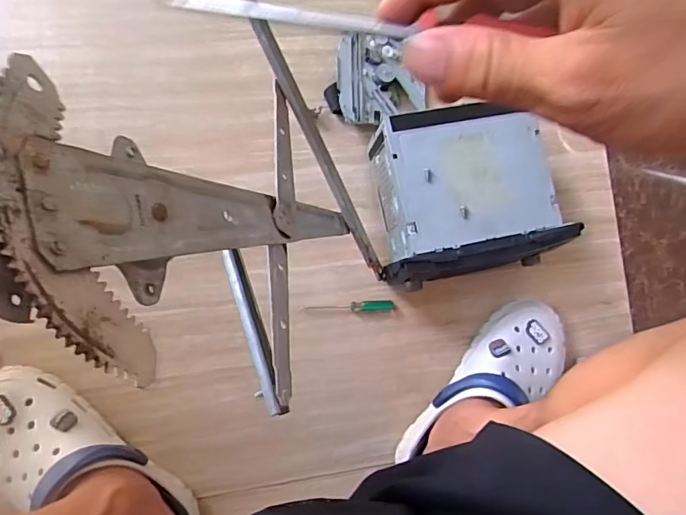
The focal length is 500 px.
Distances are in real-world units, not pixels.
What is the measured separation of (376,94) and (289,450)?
44.6 centimetres

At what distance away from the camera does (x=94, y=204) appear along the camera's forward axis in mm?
262

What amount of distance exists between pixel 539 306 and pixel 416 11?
1.556 ft

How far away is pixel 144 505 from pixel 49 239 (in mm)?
378

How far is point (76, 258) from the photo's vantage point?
248 mm

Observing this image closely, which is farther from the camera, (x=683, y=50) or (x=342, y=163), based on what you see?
(x=342, y=163)

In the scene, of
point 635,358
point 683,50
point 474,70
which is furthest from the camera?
point 635,358

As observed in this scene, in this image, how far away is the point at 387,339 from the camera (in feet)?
2.05

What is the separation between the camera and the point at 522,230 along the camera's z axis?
1.767 feet

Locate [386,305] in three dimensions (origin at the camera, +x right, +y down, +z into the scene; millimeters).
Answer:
(54, 60, 624)

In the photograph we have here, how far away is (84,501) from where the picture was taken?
1.460 ft

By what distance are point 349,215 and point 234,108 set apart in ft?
0.66

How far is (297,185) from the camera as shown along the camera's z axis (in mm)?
627

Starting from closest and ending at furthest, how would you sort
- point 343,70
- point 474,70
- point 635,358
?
point 474,70 < point 635,358 < point 343,70

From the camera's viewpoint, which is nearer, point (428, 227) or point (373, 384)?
point (428, 227)

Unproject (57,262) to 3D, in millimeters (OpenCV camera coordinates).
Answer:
(-133, 2, 236)

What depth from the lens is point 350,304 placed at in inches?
24.46

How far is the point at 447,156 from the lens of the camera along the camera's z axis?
538mm

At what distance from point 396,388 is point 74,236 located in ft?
1.53

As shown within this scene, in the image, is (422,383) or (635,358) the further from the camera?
(422,383)

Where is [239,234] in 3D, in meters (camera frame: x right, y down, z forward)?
(-0.079, -0.018, 0.383)

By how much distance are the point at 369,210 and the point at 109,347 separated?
1.358ft

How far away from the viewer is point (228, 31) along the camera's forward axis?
24.18 inches
